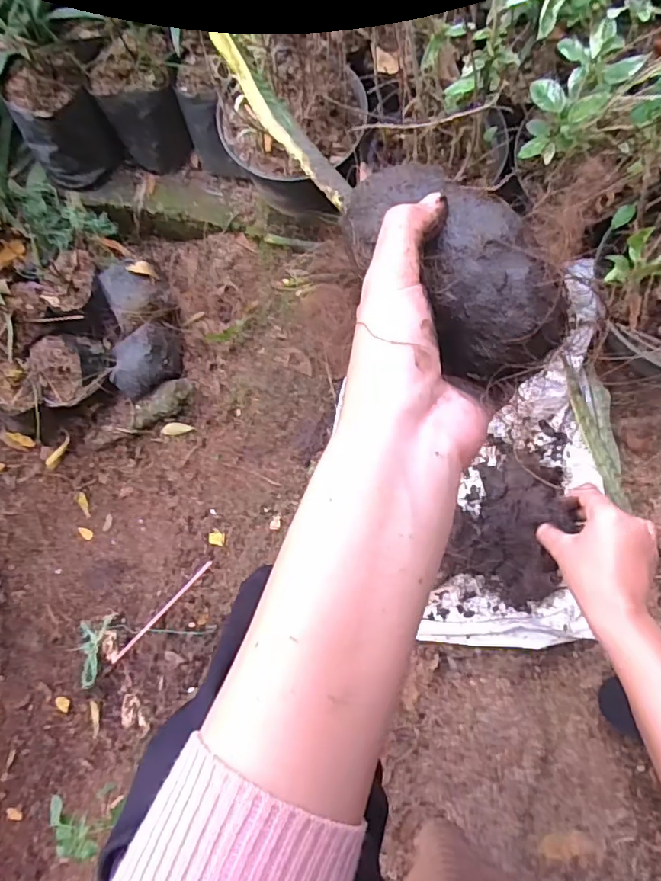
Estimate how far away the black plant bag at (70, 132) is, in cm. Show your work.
Edges: (22, 59), (97, 186)
Physical size: about 22.4 cm
Size in the image = sqrt((97 - 22)^2 + (186 - 59)^2) = 147 px
Focal length: about 550 px
Distance from the camera = focal length * physical size / size in the image = 550 * 22.4 / 147 = 83.8 cm
